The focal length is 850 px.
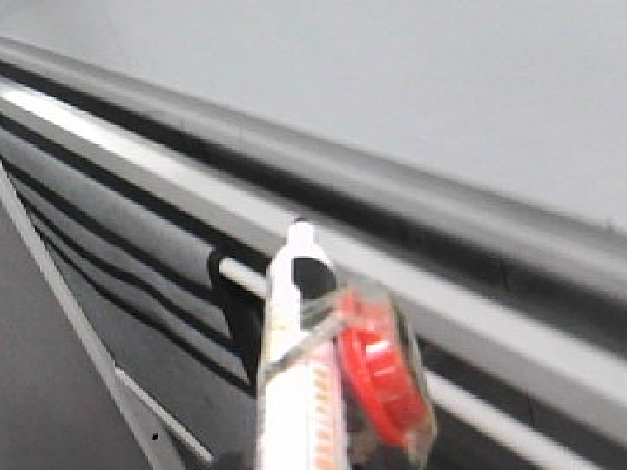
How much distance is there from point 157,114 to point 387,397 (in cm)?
29.8

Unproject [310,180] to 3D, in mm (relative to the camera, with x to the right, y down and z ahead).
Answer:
(-1, -20, 321)

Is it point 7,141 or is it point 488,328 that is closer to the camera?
point 488,328

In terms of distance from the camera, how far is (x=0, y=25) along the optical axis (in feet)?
1.863

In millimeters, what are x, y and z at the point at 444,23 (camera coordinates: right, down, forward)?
(34, -55, 228)

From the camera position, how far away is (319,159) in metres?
0.311

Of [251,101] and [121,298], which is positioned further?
[121,298]

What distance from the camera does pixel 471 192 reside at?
25.2 centimetres

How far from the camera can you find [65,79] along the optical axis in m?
0.509

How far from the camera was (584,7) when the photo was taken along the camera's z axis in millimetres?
191

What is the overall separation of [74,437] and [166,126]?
72.0cm

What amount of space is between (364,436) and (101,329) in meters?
0.776

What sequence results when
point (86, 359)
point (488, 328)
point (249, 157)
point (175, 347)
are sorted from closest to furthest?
1. point (488, 328)
2. point (249, 157)
3. point (175, 347)
4. point (86, 359)

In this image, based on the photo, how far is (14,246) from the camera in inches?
36.55

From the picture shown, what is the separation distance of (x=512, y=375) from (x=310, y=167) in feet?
0.343

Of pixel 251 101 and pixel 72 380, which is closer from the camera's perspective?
pixel 251 101

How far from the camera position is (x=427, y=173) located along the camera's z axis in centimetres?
26.3

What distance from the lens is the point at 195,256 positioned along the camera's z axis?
0.500m

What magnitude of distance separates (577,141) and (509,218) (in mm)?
37

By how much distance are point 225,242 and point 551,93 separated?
28.3 centimetres

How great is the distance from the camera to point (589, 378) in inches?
9.67

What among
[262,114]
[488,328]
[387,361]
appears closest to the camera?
[387,361]

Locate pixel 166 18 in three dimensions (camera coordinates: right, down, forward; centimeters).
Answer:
(-6.1, -8.9, 36.0)
